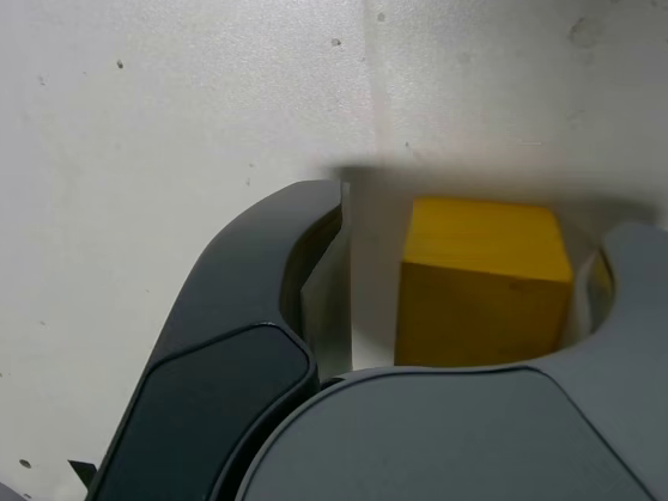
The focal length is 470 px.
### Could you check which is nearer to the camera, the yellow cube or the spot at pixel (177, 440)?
the spot at pixel (177, 440)

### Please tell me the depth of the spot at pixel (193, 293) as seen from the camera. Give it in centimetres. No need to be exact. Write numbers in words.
nine centimetres

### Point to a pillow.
not visible

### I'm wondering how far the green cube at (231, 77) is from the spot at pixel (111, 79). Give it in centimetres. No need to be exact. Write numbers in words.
no green cube in view

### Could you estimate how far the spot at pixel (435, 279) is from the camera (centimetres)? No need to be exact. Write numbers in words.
eleven centimetres

